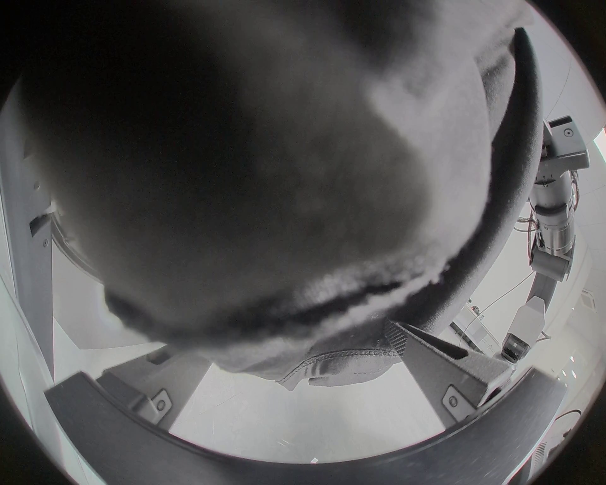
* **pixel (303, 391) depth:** 431 mm
